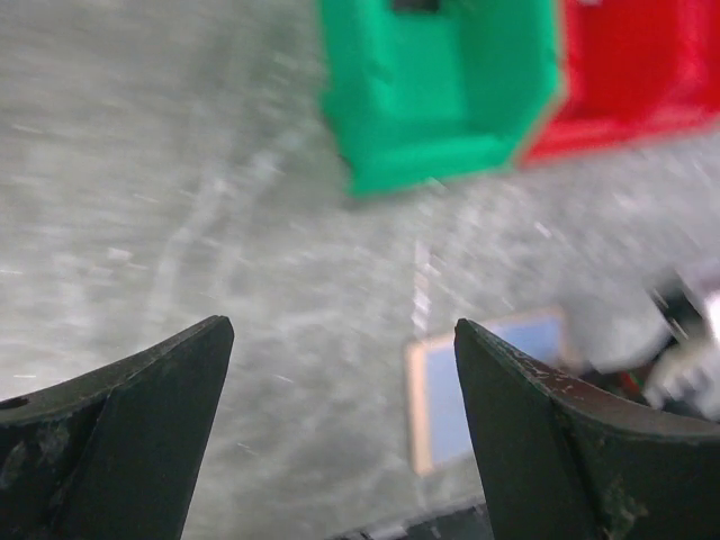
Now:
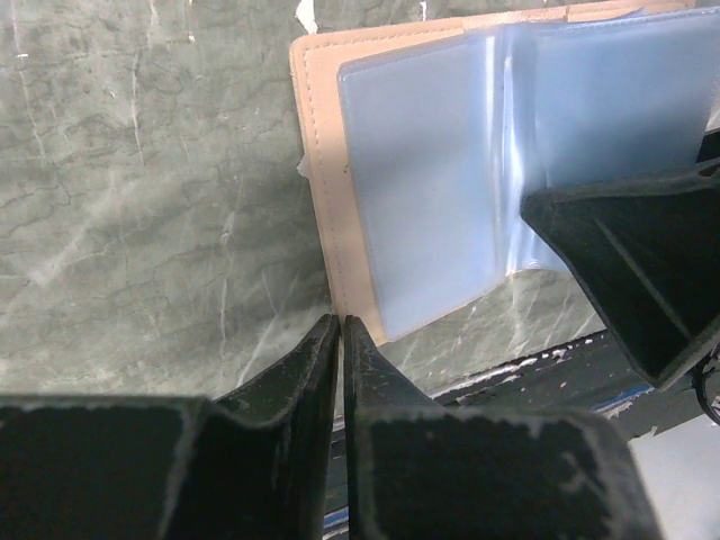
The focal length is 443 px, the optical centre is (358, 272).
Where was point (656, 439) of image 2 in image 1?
out of view
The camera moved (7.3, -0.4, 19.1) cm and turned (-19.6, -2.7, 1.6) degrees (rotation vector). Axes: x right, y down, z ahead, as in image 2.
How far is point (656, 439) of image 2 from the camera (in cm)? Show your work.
Match in image 1: out of view, so can't triangulate
Depth by eye ~ 34.4 cm
